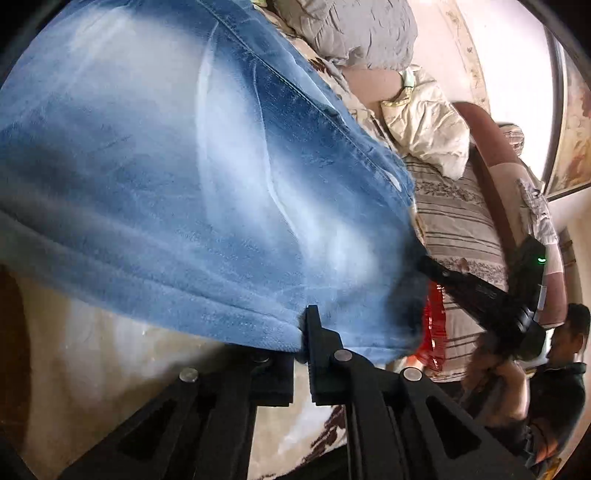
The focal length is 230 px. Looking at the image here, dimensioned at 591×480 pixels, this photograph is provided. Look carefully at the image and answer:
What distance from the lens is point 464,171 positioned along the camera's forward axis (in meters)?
0.609

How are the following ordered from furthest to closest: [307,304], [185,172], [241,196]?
[307,304] → [241,196] → [185,172]

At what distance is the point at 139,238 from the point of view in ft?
0.186

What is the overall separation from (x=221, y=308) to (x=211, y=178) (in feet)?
0.168

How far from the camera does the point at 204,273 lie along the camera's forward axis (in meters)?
0.073

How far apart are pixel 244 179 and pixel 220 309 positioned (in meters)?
0.058

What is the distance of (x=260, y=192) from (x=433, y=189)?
0.680 metres

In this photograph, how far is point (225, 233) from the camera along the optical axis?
0.278 ft

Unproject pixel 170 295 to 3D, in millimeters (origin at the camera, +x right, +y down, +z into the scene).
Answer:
(-39, 13, 63)

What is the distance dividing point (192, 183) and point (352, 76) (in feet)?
1.939

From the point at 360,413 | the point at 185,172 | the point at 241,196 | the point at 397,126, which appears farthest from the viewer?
the point at 397,126

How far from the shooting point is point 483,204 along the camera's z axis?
555 mm

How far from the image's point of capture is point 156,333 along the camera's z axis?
0.064m

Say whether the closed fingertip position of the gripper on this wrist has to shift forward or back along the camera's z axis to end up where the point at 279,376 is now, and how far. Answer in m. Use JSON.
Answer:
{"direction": "back", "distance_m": 0.058}

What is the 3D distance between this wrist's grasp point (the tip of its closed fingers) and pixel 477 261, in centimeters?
60.3

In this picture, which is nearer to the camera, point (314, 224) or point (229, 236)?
point (229, 236)

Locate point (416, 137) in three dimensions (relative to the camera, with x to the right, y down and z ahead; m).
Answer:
(0.385, -0.367, 0.574)

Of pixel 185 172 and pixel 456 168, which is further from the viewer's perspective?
pixel 456 168

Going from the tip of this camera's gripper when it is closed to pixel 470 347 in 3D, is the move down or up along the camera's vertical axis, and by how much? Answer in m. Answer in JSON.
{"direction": "down", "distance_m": 0.179}

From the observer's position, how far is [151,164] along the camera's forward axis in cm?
6.4

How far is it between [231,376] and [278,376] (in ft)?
0.055

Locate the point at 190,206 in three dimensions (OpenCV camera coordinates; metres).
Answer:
(-0.038, -0.017, 0.075)

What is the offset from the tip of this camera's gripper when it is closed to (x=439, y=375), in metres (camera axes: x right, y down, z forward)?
(0.320, 0.233, 0.241)

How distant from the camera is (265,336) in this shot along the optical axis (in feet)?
0.273

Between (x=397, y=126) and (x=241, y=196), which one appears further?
(x=397, y=126)

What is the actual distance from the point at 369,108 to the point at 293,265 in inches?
25.19

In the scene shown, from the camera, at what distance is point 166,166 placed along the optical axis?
2.68 inches
